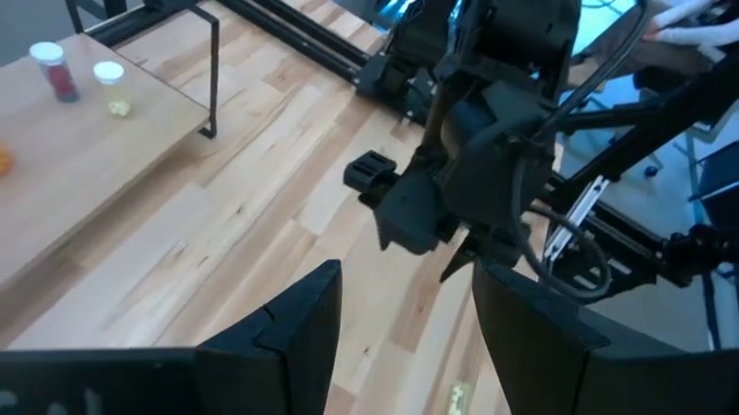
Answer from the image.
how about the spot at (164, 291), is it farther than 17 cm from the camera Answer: Yep.
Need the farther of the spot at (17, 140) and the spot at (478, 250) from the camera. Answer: spot at (17, 140)
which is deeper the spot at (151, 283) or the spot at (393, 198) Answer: spot at (151, 283)
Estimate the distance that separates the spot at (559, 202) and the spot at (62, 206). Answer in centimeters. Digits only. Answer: 69.9
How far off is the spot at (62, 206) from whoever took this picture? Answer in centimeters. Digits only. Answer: 36.5
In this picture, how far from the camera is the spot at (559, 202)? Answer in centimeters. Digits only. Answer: 65.7
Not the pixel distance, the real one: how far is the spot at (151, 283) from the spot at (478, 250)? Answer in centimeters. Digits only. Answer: 34.0
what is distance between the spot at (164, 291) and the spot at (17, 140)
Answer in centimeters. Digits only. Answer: 21.4
